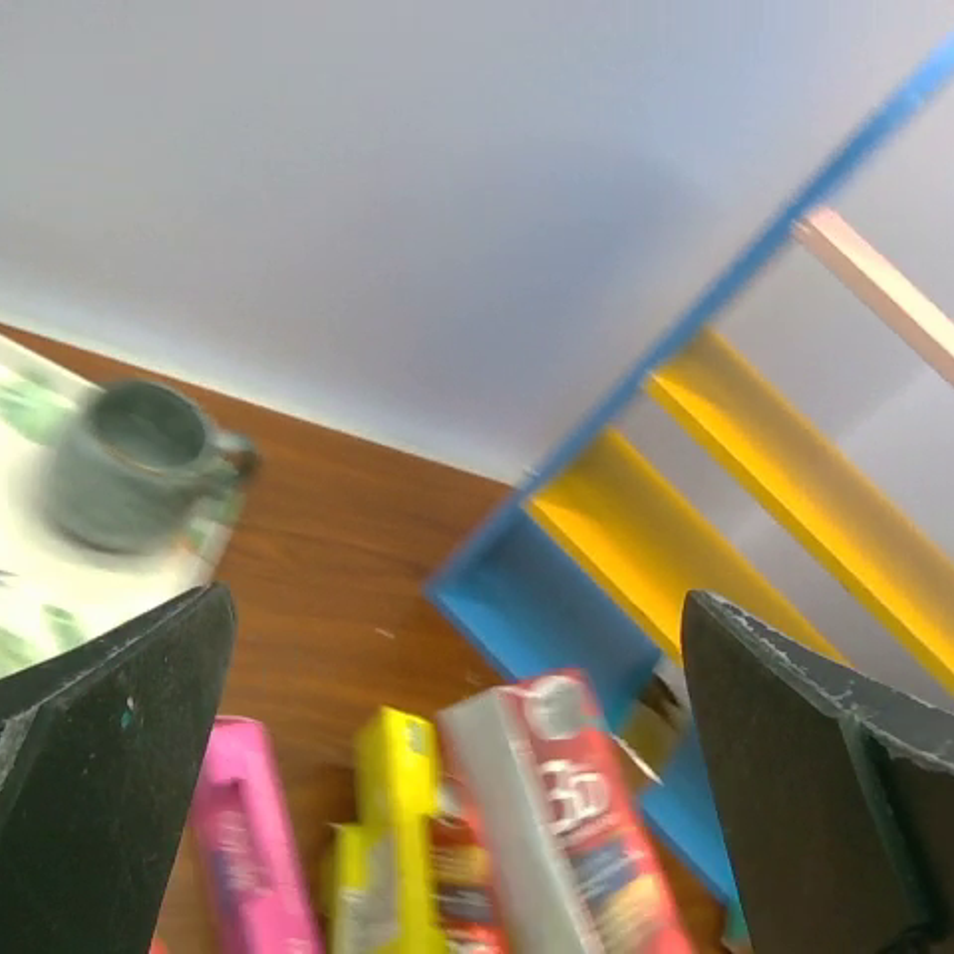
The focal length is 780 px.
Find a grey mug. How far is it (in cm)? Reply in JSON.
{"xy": [130, 481], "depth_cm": 44.6}
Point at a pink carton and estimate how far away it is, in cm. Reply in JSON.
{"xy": [239, 819], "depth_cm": 41.4}
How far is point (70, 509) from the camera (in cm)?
46.1
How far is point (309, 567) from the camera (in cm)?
59.9
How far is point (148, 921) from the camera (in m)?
0.113
